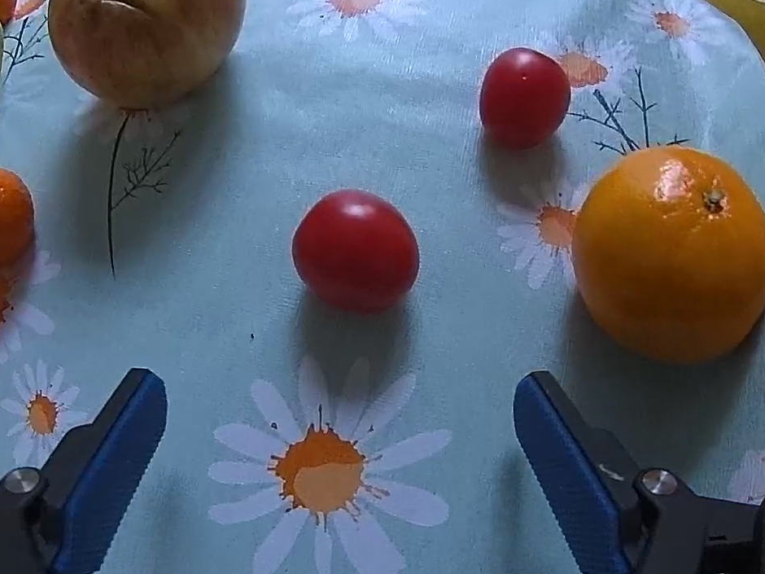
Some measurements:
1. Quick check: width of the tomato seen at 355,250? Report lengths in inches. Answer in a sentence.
My estimate is 1.3 inches.
